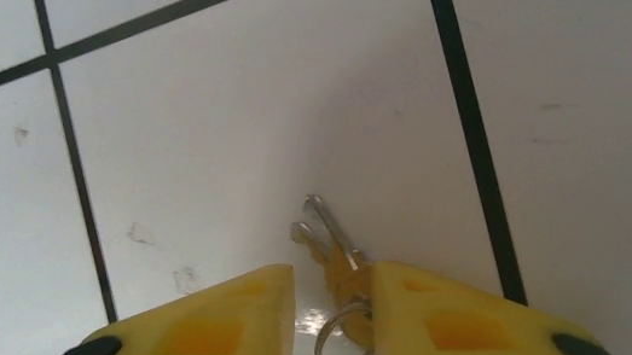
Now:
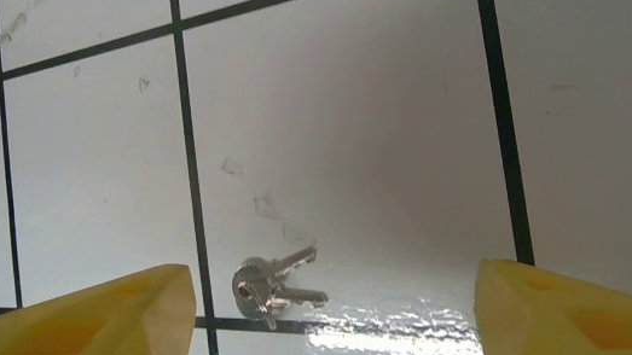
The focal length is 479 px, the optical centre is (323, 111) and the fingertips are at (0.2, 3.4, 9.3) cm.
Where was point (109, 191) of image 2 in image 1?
out of view
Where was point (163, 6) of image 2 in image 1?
[32, 33]
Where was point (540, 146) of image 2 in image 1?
[529, 185]
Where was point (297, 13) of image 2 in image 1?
[200, 31]
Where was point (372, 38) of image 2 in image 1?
[299, 56]
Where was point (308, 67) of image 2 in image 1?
[221, 99]
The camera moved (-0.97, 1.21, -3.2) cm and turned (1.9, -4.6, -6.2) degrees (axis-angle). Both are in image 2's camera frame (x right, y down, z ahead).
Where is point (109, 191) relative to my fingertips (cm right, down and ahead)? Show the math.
Same point in image 1: out of view, so can't triangulate
Depth: about 17.6 cm
Right of the camera = (x - centre x) * depth / focal length = (109 - 323) * 17.6 / 479 = -7.9 cm
Down from the camera = (y - centre y) * depth / focal length = (191 - 111) * 17.6 / 479 = 2.9 cm
Offset = (right, down, depth) - fingertips = (-7.9, 2.9, 17.6) - (0.2, 3.4, 9.3) = (-8.1, -0.5, 8.3) cm
Between the fingers? no
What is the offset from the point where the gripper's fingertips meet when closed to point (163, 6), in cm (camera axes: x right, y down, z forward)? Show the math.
Same point in image 1: (32, 33)
Lens distortion: small
Without the rotation = (32, 33) rotated by (-1.9, 4.6, 6.2) degrees = (92, 25)
Disparity in x = 92 - 163 = -71 px
Pixels from centre = 92 - 323 = -231 px
Depth = (focal length * move right - pixels from centre * move ahead) / disparity = (479 * (-0.97) - (-231) * (-3.2)) / (-71) = (-464.63 - 739.2) / (-71) = -1203.83 / (-71) = 17.0 cm
Right of the camera = (x - centre x) * depth / focal length = (163 - 323) * 17.0 / 479 = -5.7 cm
Down from the camera = (y - centre y) * depth / focal length = (6 - 111) * 17.0 / 479 = -3.7 cm
Offset = (right, down, depth) - fingertips = (-5.7, -3.7, 17.0) - (0.2, 3.4, 9.3) = (-5.9, -7.1, 7.7) cm
Between the fingers? no
